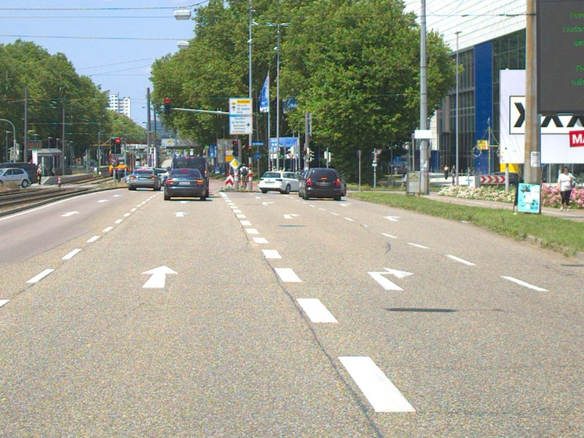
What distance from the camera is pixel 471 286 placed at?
2211 centimetres

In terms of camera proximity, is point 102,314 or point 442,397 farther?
point 102,314

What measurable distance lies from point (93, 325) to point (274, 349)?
253cm

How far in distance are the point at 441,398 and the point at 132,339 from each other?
4261mm

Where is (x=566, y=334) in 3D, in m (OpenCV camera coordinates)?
(2.47, 1.03, 15.89)

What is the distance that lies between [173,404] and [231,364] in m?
2.27

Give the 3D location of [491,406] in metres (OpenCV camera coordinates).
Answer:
(1.26, 1.17, 11.10)

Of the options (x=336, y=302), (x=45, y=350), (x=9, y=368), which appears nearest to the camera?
(x=9, y=368)

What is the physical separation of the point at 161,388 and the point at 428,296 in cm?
867

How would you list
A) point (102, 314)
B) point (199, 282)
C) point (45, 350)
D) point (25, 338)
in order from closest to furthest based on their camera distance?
1. point (45, 350)
2. point (25, 338)
3. point (102, 314)
4. point (199, 282)

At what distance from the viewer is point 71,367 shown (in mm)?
12749

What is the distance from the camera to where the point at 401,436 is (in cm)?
977

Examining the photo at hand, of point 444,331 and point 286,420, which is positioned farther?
point 444,331

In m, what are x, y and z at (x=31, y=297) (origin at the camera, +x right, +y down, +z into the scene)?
(-2.88, 0.86, 19.24)

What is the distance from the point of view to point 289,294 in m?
20.1

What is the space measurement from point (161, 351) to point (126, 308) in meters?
4.15

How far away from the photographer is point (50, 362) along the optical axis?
13058mm

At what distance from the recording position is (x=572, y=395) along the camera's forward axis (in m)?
11.6

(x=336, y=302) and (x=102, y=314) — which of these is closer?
(x=102, y=314)

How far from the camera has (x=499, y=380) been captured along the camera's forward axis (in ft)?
40.6

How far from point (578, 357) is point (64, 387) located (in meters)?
4.43

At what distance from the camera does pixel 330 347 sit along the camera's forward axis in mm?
14370

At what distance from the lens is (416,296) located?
19.9 meters
